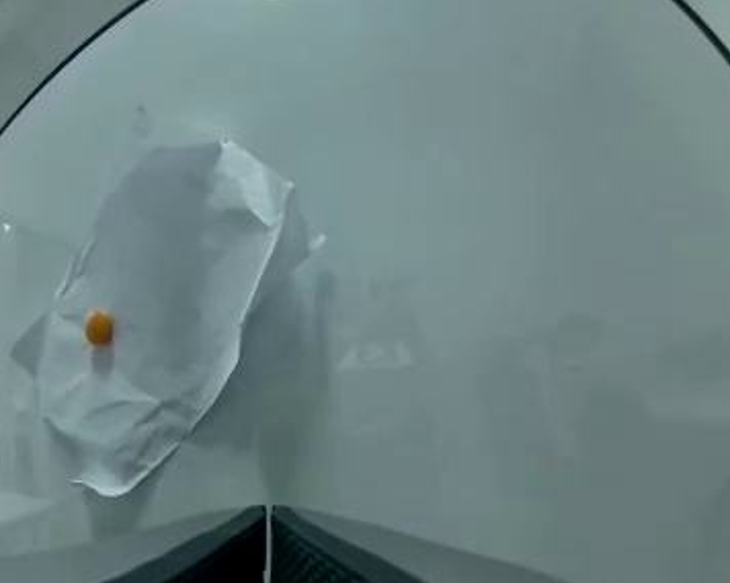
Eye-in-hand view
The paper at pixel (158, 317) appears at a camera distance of 18.3cm.
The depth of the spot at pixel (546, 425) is 15.0cm.
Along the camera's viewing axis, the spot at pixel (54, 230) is 22.7cm out.
